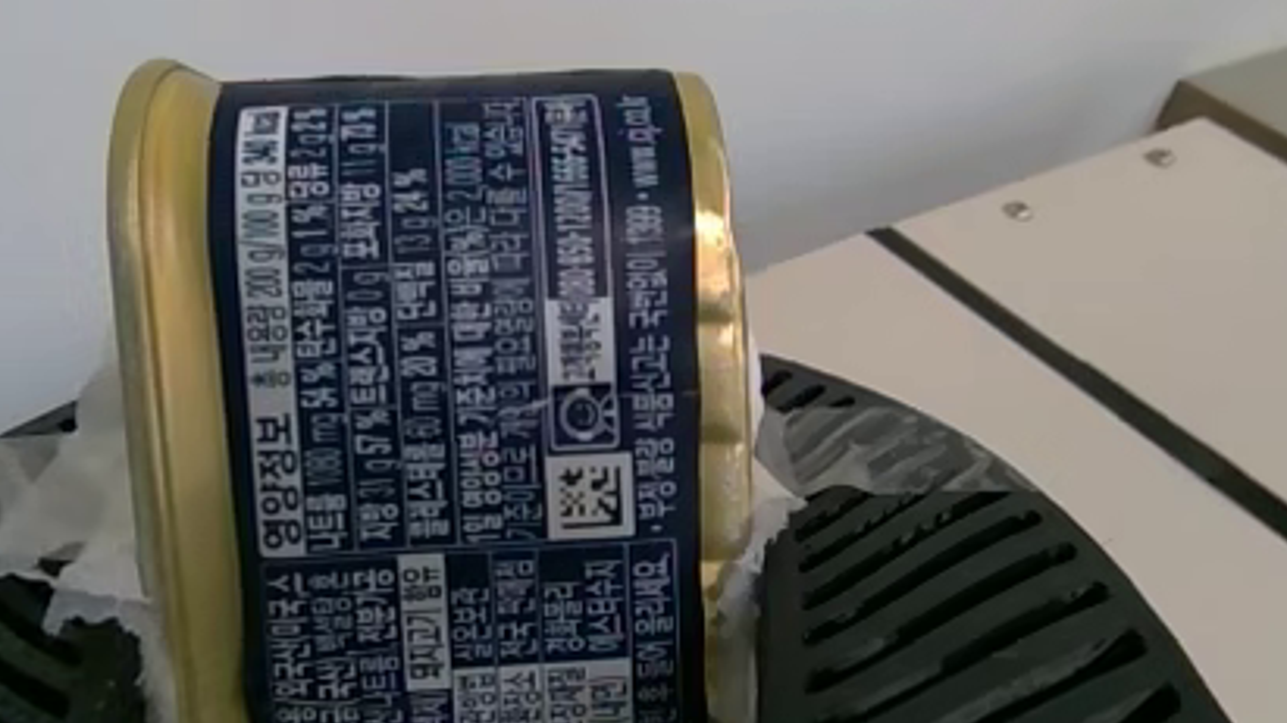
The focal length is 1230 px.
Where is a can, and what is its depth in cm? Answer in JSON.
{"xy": [471, 580], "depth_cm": 9.6}
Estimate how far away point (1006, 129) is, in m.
0.654
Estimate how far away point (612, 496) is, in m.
0.096
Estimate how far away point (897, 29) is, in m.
0.549
